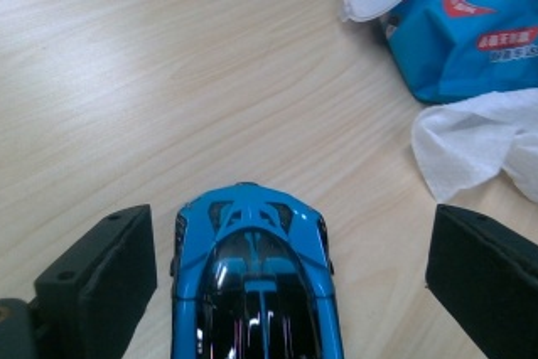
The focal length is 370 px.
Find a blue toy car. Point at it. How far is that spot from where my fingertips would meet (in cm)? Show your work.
Where the fingertips would meet: pixel (286, 226), depth ≈ 11.4 cm
Blue toy car: pixel (258, 353), depth ≈ 11.9 cm
Forward = object depth - fingertip depth = 11.9 - 11.4 = 0.5 cm
Right of the fingertips ≈ -0.8 cm
Down from the fingertips ≈ 4.2 cm
Distance = √(forward² + right² + down²) = √(0.5² + (-0.8)² + 4.2²) = 4.3 cm
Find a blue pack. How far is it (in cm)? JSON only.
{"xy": [471, 46], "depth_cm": 23.2}
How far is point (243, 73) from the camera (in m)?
0.260
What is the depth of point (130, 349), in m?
0.146
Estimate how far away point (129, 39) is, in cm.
26.6
